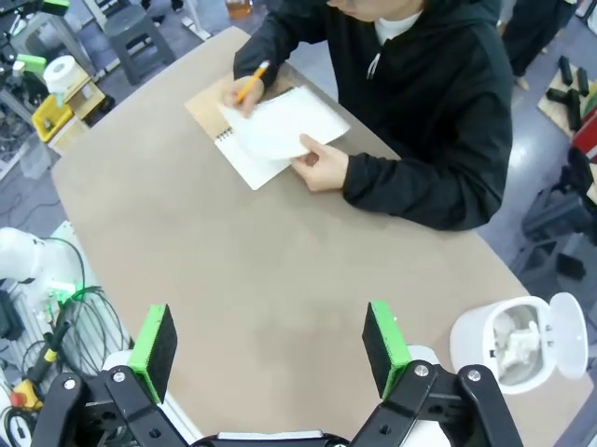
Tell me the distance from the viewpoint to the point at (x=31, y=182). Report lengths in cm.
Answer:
174.4 cm.
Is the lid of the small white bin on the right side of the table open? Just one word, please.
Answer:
Yes.
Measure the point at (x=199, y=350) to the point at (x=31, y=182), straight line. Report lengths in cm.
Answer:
208.9 cm.
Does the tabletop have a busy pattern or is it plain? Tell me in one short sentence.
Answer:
The tabletop is a plain tan color with no busy pattern.
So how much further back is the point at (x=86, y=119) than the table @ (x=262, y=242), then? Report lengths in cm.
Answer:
115.0 cm.
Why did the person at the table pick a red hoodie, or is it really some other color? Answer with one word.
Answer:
Black.
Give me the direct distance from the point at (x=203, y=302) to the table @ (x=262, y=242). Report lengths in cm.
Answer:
14.5 cm.
